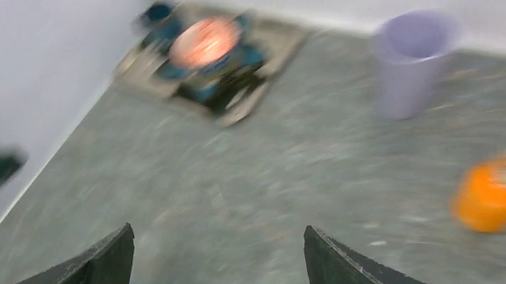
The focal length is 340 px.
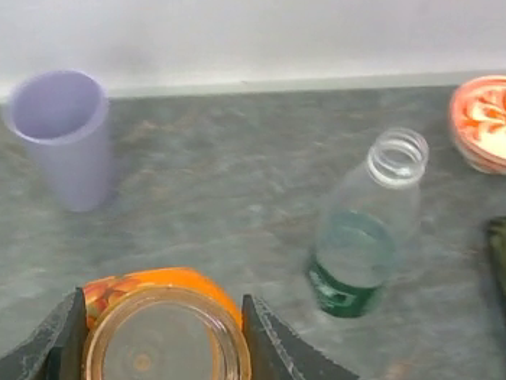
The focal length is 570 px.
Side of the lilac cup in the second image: left.
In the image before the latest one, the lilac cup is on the right.
